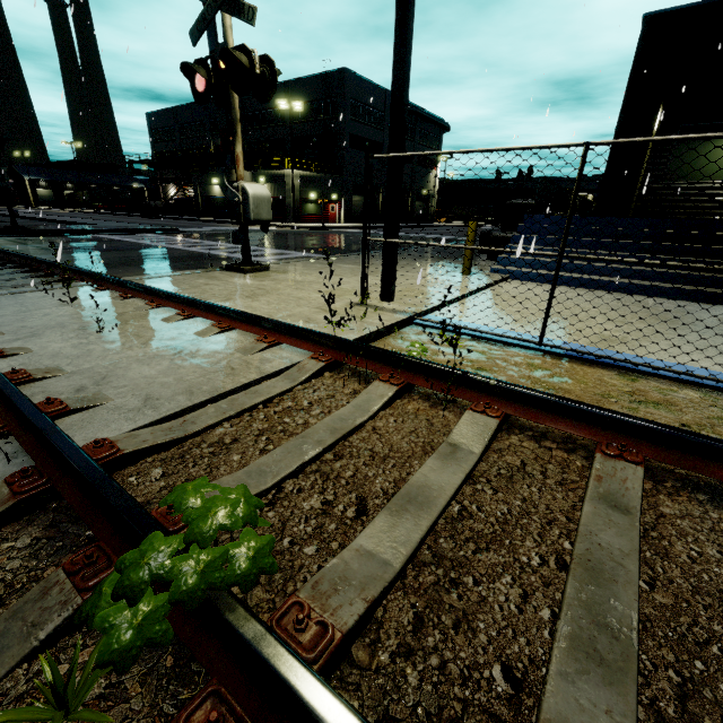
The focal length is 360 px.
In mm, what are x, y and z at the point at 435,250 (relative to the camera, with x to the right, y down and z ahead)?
(2958, -4449, 14453)

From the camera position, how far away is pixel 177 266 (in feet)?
33.2

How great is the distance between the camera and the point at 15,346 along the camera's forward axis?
3.46 metres

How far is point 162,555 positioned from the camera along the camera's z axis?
0.95 m

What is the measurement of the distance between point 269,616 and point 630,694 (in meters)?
1.16

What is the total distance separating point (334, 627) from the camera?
1162mm

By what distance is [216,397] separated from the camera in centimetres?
271

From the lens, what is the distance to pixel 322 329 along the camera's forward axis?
4.29 m

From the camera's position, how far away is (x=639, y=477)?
1.92m

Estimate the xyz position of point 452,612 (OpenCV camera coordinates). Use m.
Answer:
(0.34, 0.93, 1.34)

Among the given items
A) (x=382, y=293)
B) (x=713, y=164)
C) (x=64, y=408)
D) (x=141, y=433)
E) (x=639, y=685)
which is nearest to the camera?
(x=639, y=685)

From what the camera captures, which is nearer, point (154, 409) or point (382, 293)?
point (154, 409)

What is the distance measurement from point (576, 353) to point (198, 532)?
4.21 m

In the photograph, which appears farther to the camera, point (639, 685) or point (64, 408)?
point (64, 408)

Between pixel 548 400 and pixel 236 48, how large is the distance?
7.58 meters

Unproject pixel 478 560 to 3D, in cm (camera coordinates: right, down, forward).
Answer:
(50, 85, 154)

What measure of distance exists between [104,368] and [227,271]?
5.29 meters

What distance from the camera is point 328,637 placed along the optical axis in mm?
1110

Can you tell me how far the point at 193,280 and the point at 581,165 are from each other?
20.5 feet

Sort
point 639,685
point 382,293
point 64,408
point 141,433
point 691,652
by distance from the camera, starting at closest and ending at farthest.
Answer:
point 639,685 → point 691,652 → point 141,433 → point 64,408 → point 382,293

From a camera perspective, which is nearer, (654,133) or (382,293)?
(382,293)

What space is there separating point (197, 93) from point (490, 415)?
27.3 feet

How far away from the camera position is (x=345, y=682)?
3.69 feet
